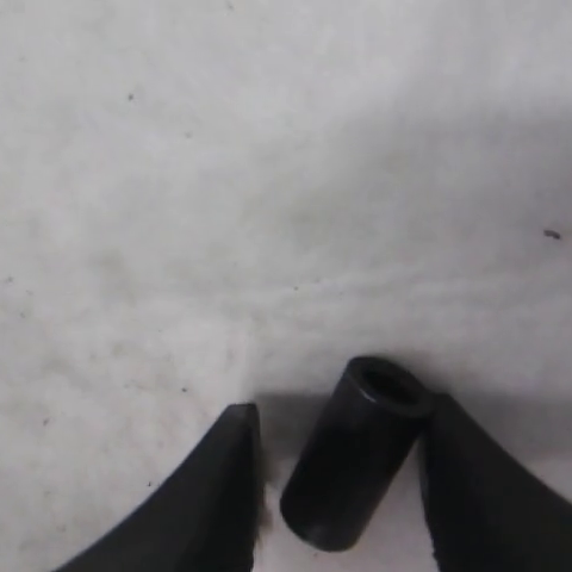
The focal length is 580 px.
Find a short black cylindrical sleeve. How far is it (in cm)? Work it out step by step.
Position in the image: (355, 453)
Edge pixels: (307, 543), (402, 368)
Span in pixels = sqrt((402 - 307)^2 + (543 - 368)^2) = 199 px
Real span ≈ 3.9 cm
Depth = focal length * real span / span in pixels = 580 * 3.9 / 199 = 11.4 cm
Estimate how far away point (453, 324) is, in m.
0.12
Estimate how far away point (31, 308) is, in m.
0.13
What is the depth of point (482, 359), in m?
0.12
